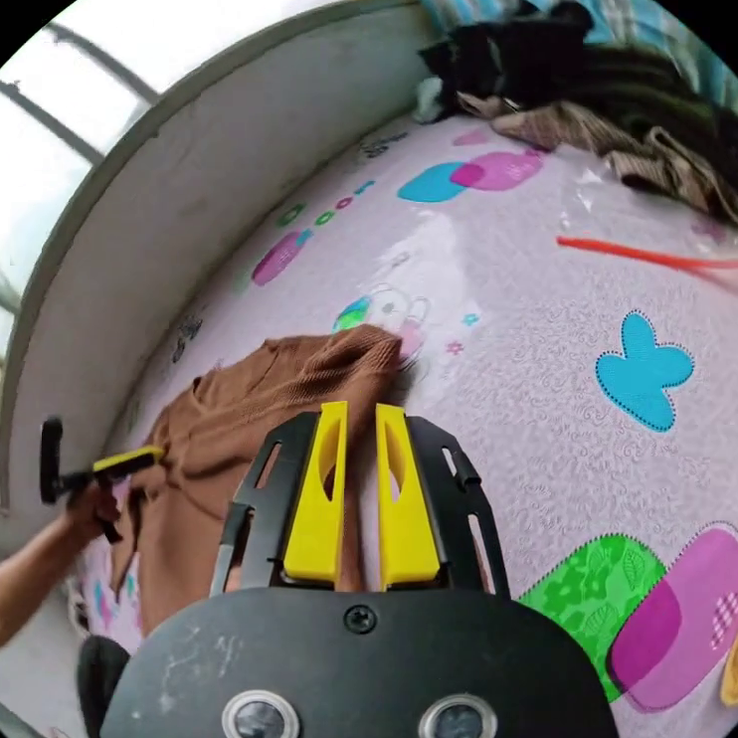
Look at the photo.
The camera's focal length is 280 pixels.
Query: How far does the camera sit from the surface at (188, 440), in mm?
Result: 402
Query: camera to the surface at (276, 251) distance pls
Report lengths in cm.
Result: 57.0
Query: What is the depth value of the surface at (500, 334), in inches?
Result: 9.4
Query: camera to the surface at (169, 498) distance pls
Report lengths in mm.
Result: 368
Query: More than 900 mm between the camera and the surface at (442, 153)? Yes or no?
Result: no
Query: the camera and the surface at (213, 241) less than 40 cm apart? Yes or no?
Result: no
